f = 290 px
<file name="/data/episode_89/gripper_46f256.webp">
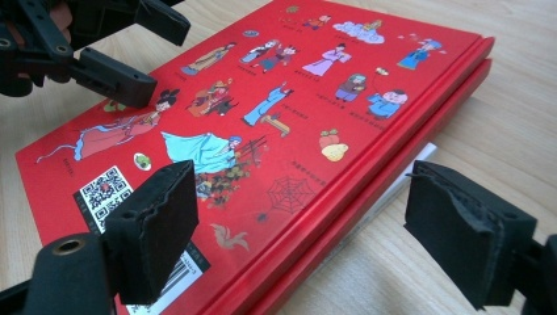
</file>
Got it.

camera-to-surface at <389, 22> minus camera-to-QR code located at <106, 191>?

53 mm.

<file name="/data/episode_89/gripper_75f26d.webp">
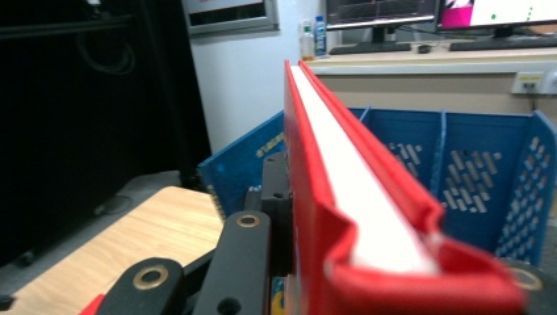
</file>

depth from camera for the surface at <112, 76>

1510 mm.

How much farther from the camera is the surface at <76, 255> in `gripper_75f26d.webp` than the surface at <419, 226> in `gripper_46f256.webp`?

493 mm.

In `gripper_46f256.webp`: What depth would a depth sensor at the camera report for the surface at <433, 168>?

81 mm.

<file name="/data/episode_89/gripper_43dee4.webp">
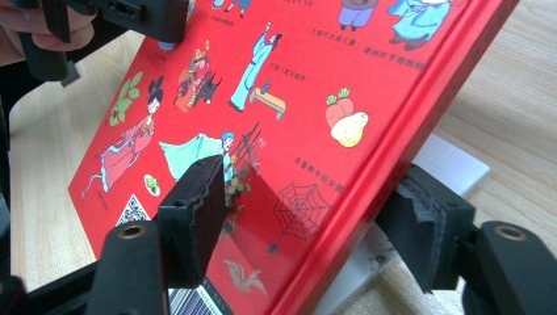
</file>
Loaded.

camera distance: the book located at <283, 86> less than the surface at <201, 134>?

Yep.

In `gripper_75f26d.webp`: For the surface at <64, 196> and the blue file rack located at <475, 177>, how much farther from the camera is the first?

1111 mm.

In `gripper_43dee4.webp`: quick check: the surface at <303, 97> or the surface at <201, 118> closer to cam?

The surface at <303, 97>.

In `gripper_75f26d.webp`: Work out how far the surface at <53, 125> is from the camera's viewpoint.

1327 mm.

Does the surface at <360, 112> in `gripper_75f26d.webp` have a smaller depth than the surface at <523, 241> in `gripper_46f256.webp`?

Nope.

